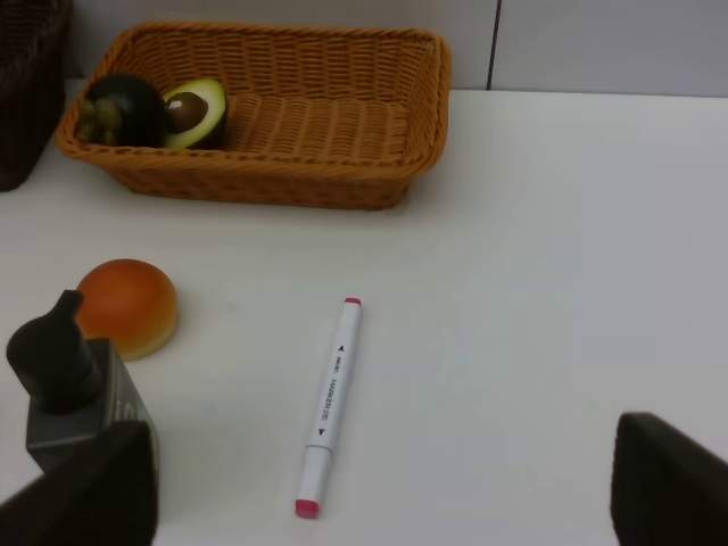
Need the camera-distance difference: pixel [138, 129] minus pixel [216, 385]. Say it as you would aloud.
nine centimetres
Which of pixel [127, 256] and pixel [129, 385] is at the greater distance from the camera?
pixel [127, 256]
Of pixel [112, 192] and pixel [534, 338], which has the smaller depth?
pixel [534, 338]
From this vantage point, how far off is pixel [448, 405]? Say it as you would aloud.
forty-three centimetres
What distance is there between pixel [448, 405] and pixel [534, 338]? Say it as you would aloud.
eight centimetres
